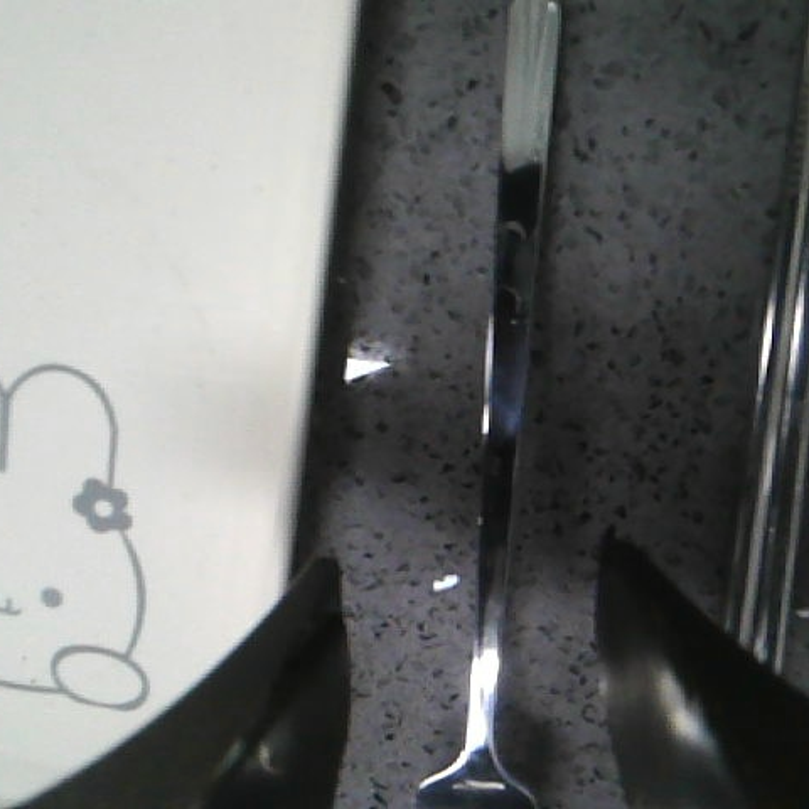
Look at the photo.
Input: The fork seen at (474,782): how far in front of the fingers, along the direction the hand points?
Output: 32 millimetres
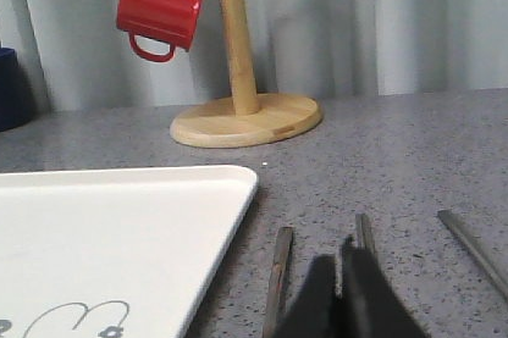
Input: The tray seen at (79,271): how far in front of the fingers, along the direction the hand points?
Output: 202 millimetres
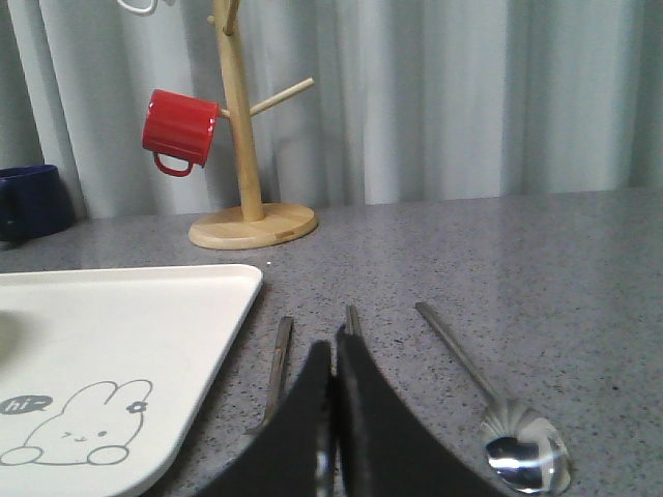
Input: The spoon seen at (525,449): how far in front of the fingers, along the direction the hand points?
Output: 89 millimetres
